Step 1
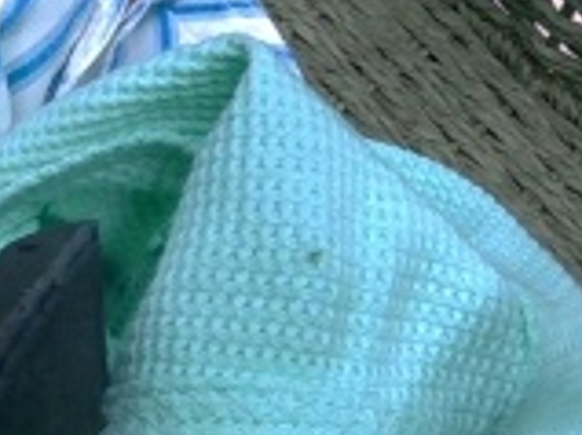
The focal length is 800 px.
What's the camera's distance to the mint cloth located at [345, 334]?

101 millimeters

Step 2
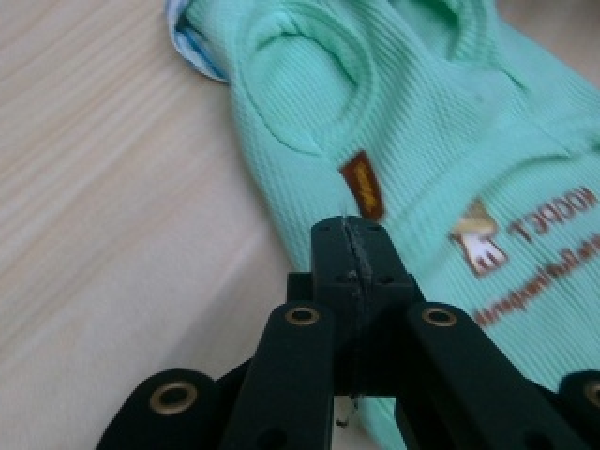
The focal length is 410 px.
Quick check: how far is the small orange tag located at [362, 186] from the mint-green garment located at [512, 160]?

65 millimeters

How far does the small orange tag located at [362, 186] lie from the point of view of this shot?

150 millimeters

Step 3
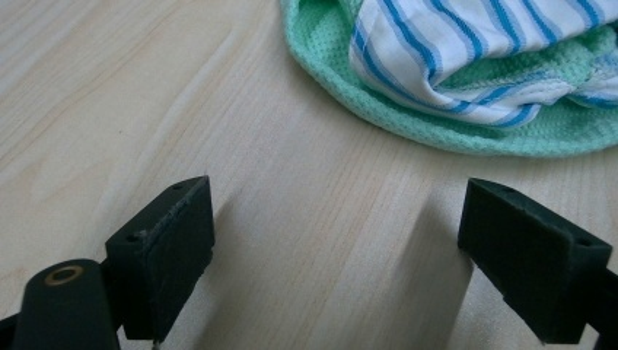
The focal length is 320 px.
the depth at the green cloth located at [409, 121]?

111 millimeters

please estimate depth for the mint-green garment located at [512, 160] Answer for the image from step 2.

162 millimeters

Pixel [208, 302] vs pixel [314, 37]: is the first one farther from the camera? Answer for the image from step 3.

No

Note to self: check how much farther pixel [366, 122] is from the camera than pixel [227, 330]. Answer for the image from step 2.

30 millimeters

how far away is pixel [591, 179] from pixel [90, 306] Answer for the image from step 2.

198 millimeters

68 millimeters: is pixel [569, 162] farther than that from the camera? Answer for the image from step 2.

Yes

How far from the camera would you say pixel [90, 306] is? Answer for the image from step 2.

134 millimeters

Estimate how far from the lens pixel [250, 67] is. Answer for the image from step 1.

93 millimeters

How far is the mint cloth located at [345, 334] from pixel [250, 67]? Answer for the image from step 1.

35 millimeters

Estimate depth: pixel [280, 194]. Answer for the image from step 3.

109 millimeters

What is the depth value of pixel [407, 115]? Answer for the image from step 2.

159 millimeters

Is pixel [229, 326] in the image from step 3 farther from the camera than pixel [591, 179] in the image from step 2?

No

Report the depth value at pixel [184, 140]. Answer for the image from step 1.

109 millimeters

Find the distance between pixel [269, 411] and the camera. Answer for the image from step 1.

97 millimeters

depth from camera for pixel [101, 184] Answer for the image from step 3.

109 millimeters

